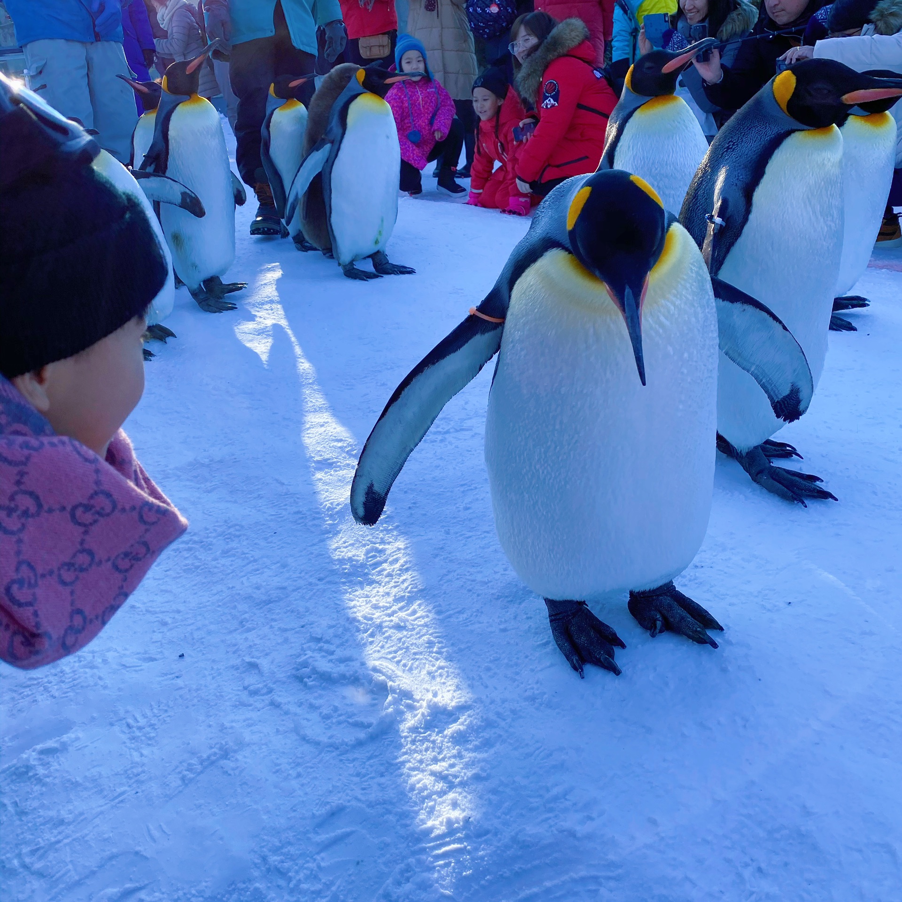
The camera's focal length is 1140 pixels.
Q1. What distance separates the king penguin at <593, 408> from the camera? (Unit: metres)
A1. 1.57 m

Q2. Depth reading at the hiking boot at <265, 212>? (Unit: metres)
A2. 4.66 m

